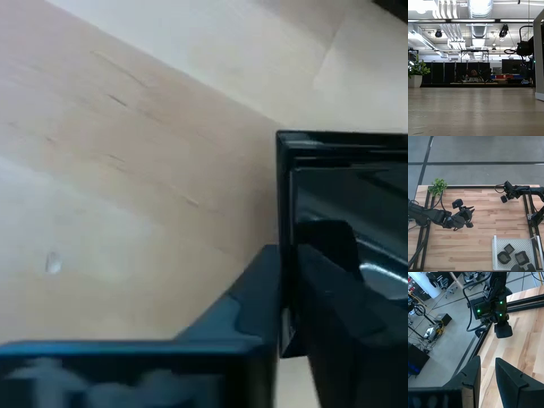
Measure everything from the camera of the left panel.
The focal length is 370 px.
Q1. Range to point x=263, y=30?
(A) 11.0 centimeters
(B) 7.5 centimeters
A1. (A)

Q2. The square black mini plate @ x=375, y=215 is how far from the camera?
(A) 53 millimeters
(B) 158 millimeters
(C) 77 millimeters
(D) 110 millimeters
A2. (D)

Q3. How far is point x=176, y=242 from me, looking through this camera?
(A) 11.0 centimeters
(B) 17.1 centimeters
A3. (A)

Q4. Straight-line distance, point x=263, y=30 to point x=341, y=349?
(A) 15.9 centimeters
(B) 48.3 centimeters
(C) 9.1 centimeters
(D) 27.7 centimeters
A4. (C)

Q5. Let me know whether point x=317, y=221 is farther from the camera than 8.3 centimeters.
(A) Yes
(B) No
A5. (A)

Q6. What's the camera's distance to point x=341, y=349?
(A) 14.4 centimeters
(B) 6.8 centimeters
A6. (B)

